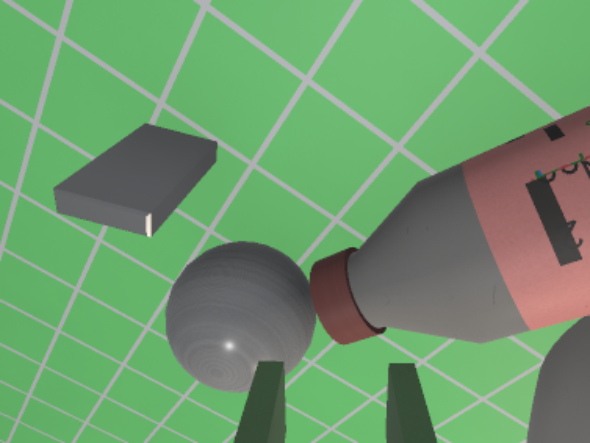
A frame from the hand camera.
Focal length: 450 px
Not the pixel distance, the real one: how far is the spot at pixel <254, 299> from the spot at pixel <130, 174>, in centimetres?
5.1
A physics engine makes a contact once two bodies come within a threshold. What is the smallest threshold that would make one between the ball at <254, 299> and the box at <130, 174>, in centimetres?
2.3
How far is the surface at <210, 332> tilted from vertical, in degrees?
57
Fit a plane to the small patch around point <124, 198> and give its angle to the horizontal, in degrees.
89
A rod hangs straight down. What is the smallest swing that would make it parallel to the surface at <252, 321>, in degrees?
42
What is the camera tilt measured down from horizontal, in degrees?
56
